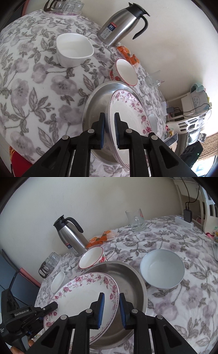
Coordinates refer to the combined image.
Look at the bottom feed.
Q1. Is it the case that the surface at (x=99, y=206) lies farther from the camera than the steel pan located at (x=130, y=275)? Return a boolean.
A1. True

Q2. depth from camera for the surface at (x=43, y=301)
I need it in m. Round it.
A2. Approximately 0.42m.

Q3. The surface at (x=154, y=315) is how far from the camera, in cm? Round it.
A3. The depth is 16cm.

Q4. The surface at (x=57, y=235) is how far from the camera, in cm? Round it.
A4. About 56cm from the camera.

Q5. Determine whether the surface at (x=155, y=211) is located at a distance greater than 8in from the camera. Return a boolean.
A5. True

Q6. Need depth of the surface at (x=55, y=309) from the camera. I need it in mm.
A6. About 154mm from the camera.

